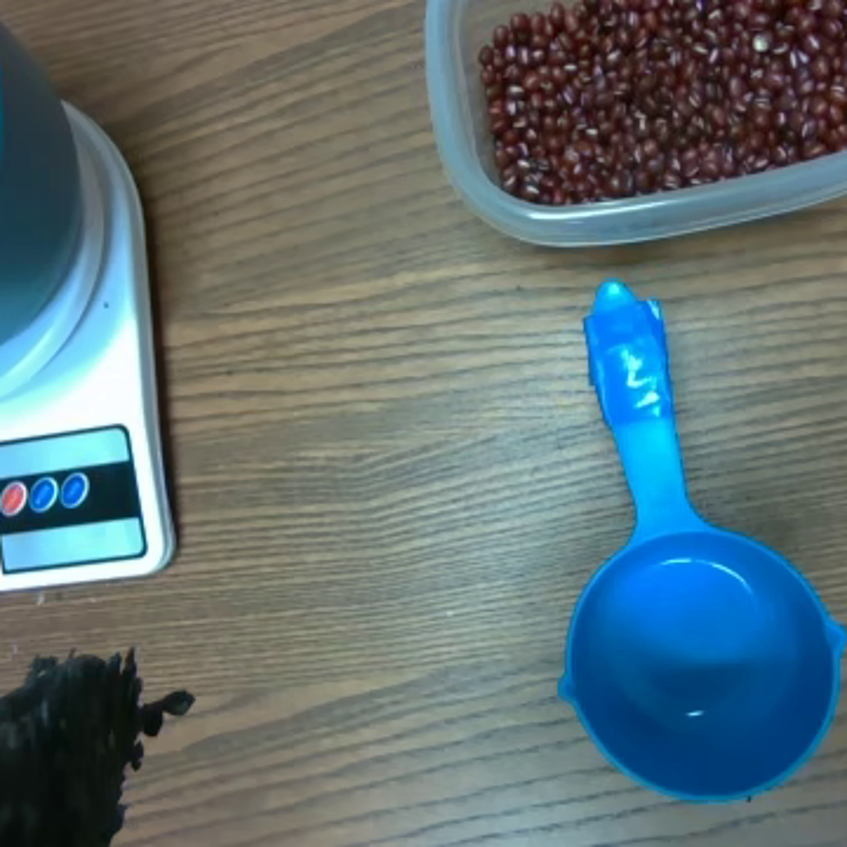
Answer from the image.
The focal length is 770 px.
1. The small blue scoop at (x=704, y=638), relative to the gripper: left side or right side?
Right.
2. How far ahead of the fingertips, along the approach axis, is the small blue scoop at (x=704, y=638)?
Roughly 14.9 centimeters.
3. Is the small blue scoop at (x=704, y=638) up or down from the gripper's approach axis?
Down.
